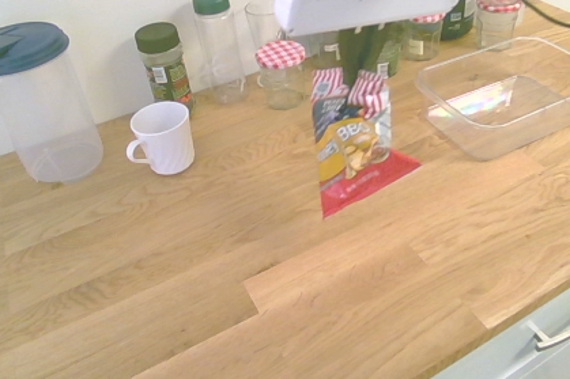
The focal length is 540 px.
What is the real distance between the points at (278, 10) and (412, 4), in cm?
14.2
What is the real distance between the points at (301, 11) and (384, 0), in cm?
8.9
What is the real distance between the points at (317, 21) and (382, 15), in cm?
7.3
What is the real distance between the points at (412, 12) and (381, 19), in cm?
3.7
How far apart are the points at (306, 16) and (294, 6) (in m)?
0.020
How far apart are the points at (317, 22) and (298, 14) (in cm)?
2.4
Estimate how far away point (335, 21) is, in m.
0.528
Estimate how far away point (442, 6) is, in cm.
57.3
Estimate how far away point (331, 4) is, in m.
0.512
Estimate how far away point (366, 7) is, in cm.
53.2
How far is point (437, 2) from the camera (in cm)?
56.6
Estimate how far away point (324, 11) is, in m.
0.515
